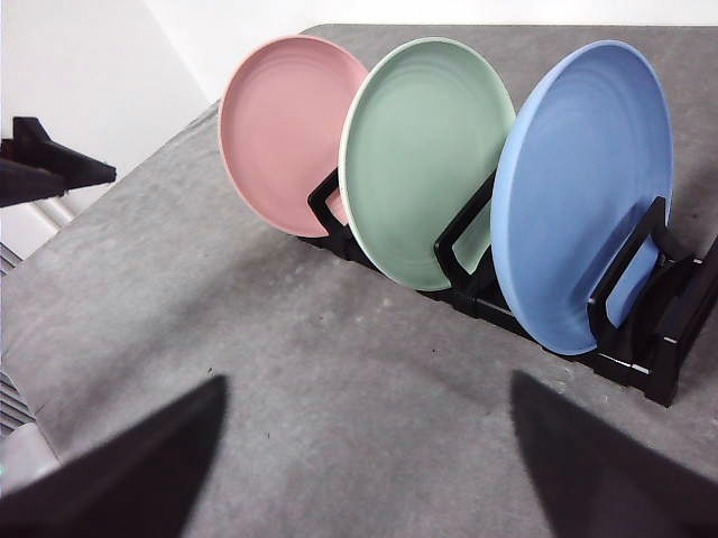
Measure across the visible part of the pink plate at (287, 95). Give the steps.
Actual size: about 18.5 cm
Opposite edges: (261, 216), (307, 36)
Apparent size = sqrt((307 - 261)^2 + (216 - 36)^2) = 186 px
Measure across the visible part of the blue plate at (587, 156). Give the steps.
Actual size: about 18.6 cm
Opposite edges: (514, 312), (645, 60)
Apparent size = sqrt((645 - 514)^2 + (312 - 60)^2) = 284 px
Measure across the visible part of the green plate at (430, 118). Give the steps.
Actual size: about 18.6 cm
Opposite edges: (374, 262), (459, 43)
Apparent size = sqrt((459 - 374)^2 + (262 - 43)^2) = 235 px
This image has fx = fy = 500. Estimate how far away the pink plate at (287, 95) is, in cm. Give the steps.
Depth = focal length * actual size / apparent size = 500 * 18.5 / 186 = 49.7 cm
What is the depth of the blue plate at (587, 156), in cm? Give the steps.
Depth = focal length * actual size / apparent size = 500 * 18.6 / 284 = 32.7 cm
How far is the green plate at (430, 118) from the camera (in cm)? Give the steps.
Depth = focal length * actual size / apparent size = 500 * 18.6 / 235 = 39.6 cm
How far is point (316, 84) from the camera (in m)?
0.532
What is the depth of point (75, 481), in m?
0.077
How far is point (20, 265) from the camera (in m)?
0.785
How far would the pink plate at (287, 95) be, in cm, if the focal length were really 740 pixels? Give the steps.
Depth = focal length * actual size / apparent size = 740 * 18.5 / 186 = 73.6 cm
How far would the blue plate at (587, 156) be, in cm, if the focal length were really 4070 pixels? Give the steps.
Depth = focal length * actual size / apparent size = 4070 * 18.6 / 284 = 266.6 cm
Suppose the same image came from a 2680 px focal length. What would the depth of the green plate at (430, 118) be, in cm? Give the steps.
Depth = focal length * actual size / apparent size = 2680 * 18.6 / 235 = 212.1 cm
